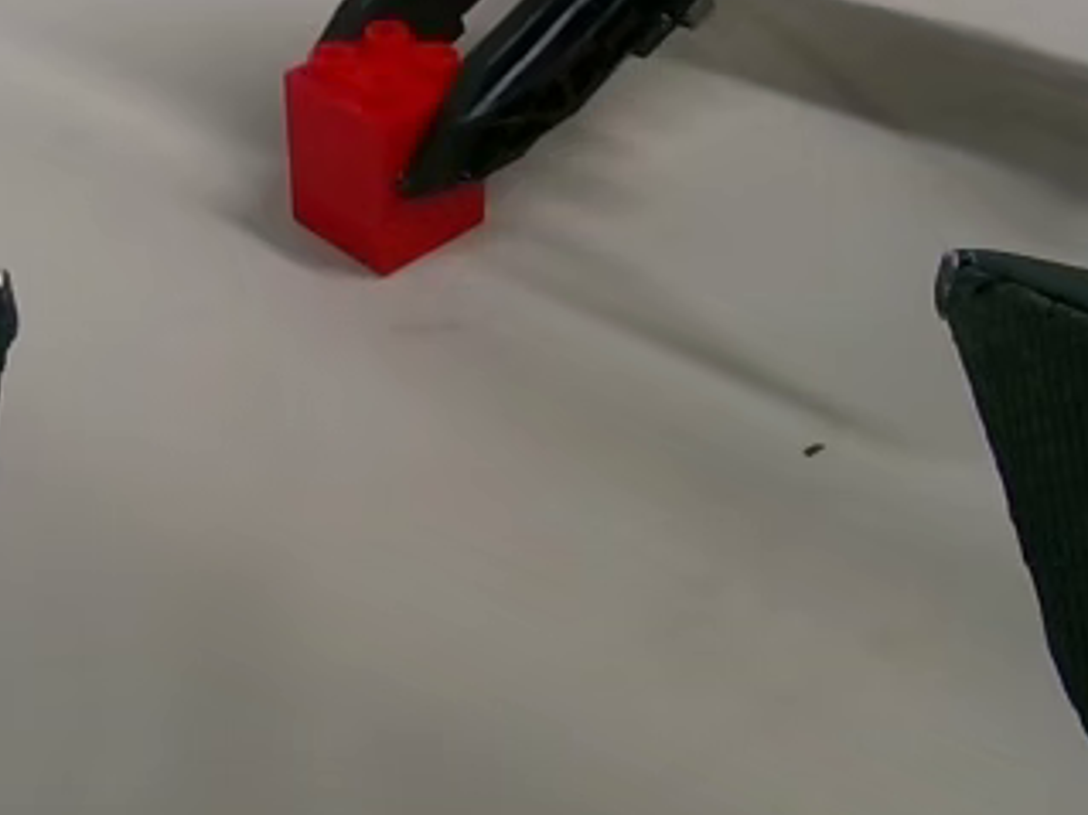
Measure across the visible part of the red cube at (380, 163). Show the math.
Actual size ≈ 4.9 cm
Edges: (358, 38), (399, 266)
Size in pixels = √((399 − 358)² + (266 − 38)²) = 232 px
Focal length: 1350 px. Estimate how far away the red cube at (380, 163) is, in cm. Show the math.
Distance from the camera = focal length × actual size / size in pixels = 1350 × 4.9 / 232 = 28.5 cm
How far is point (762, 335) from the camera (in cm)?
27.7
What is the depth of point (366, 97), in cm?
27.3
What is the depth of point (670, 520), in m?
0.23
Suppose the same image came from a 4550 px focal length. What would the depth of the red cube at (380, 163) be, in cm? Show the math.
Distance from the camera = focal length × actual size / size in pixels = 4550 × 4.9 / 232 = 96.1 cm
